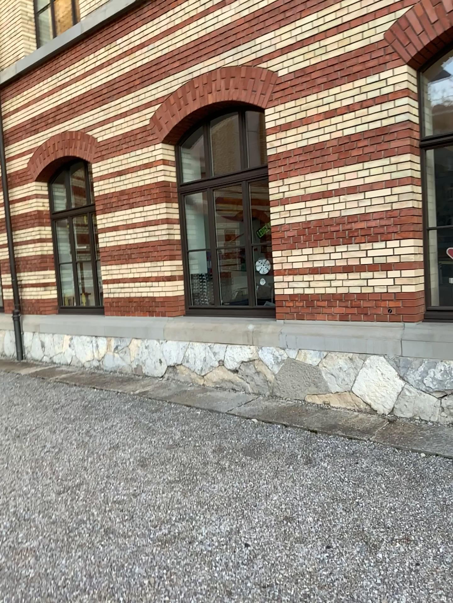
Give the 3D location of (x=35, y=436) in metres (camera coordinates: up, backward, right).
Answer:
(-1.40, -4.97, -1.88)

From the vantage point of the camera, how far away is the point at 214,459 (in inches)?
161

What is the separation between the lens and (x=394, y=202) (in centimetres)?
470

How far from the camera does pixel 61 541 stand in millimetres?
3020

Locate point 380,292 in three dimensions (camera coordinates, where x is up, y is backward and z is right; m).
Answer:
(0.03, -4.81, 1.48)

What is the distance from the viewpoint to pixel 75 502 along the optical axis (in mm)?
3535

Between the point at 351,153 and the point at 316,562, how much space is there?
146 inches

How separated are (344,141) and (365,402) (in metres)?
2.59

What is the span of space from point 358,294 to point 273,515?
8.27ft

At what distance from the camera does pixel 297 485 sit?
3.51 metres

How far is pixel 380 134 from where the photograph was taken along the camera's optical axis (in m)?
4.75

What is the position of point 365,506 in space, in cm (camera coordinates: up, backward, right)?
(-133, -314, 88)

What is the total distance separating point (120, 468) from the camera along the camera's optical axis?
4051mm

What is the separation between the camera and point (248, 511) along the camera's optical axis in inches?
126

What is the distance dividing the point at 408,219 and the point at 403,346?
1179 millimetres

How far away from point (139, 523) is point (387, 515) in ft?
5.00

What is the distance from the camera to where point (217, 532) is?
2.97 meters
